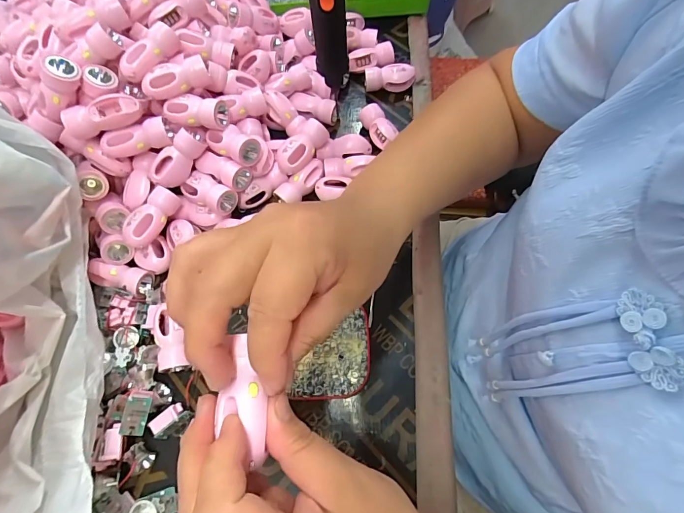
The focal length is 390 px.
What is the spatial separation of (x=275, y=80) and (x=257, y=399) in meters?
0.40

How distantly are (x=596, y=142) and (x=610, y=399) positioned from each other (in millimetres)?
143

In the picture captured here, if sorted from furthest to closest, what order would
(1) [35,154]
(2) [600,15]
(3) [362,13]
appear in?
(3) [362,13] → (1) [35,154] → (2) [600,15]

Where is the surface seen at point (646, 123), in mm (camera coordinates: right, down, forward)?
(164, -72, 201)

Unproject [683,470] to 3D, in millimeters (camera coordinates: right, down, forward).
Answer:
(156, 97, 176)

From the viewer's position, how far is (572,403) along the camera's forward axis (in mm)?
219

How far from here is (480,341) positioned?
1.079 feet

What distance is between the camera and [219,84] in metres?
0.43

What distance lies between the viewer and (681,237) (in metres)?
0.18

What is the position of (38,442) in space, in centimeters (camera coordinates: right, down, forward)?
(-26.4, 16.1, 34.9)

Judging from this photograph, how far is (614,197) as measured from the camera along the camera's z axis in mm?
203

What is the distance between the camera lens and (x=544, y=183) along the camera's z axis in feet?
0.81

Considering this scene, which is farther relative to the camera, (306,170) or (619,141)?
(306,170)

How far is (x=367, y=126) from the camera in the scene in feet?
1.56

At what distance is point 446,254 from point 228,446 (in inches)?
15.28

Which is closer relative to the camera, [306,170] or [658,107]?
[658,107]

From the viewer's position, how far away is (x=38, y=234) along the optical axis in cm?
32.8

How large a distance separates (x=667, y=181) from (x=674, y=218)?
0.066 ft

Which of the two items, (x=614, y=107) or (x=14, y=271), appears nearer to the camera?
(x=614, y=107)

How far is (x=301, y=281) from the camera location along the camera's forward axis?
18.2 cm

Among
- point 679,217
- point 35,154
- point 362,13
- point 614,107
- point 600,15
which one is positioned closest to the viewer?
point 679,217

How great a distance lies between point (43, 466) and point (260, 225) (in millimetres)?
312

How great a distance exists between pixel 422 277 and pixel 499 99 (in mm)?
181
